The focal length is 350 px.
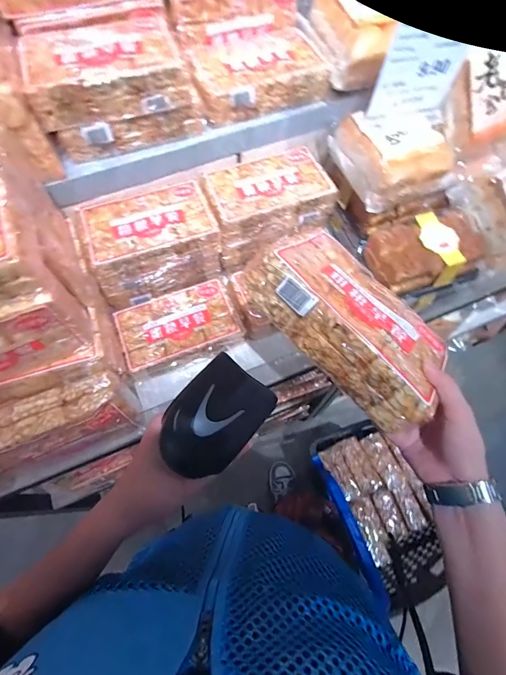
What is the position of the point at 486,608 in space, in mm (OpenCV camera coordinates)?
(211, 245, 317)

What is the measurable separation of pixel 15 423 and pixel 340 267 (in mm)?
513

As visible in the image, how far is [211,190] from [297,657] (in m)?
0.66

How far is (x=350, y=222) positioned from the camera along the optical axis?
0.76 meters

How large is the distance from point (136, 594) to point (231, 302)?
507mm

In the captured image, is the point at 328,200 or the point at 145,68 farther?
the point at 328,200

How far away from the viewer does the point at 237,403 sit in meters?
0.29

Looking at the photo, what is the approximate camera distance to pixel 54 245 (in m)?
0.47

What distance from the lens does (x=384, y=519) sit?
1.06m

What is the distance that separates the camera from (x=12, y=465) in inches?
21.62

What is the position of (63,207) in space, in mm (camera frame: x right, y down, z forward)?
(-335, -231, 620)

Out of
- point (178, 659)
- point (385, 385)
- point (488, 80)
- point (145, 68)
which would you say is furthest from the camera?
point (488, 80)

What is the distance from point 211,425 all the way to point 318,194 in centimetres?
53.6

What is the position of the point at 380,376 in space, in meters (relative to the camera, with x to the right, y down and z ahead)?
(0.127, 0.038, 0.348)

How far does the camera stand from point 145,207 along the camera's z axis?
2.141ft

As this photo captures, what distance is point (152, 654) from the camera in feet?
0.71

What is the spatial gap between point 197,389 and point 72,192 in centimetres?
50.0

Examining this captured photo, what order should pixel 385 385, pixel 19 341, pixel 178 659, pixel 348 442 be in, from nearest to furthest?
pixel 178 659 → pixel 385 385 → pixel 19 341 → pixel 348 442

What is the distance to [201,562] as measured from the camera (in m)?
0.33

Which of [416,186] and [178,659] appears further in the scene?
[416,186]

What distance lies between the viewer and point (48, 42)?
535mm

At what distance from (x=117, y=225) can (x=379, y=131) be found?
493 mm

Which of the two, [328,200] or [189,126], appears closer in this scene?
[189,126]
